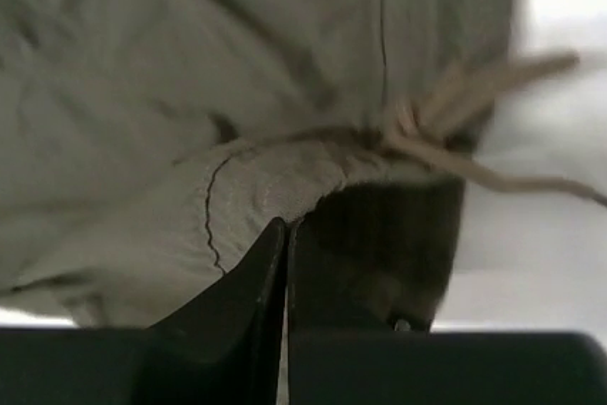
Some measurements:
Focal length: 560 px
The side offset from the fingertips to the pale drawstring at (495, 178) works out to 80 millimeters right.
The forward offset of the pale drawstring at (495, 178) from the gripper's fingertips along the tool axis is 59 millimeters.
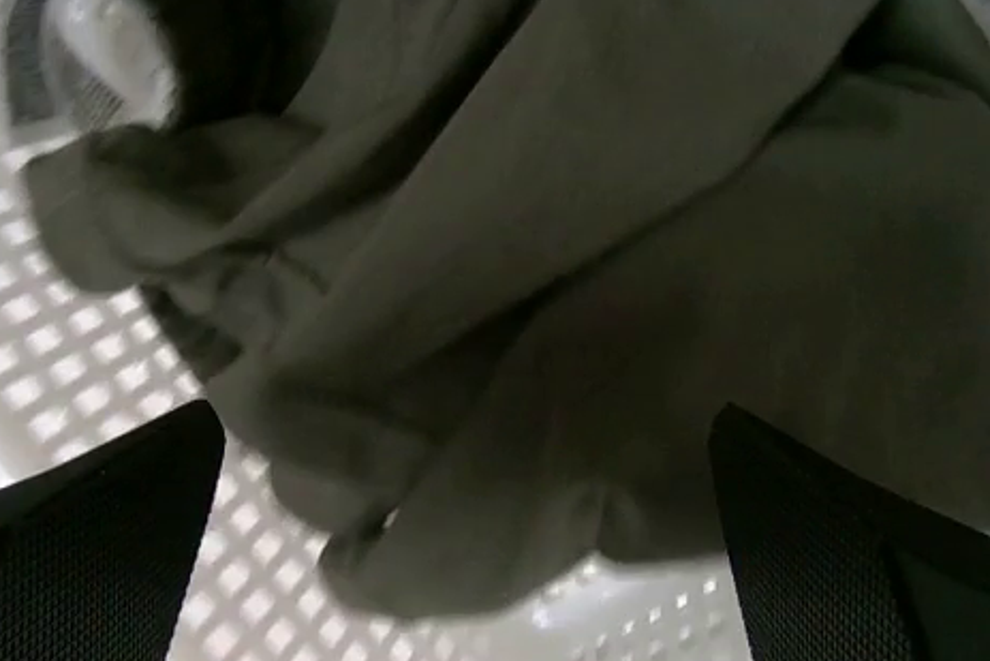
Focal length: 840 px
The side offset from the fingertips to the shorts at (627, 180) works out to 30 millimeters right.
The forward offset of the shorts from the gripper's fingertips along the tool axis is 39 millimeters.
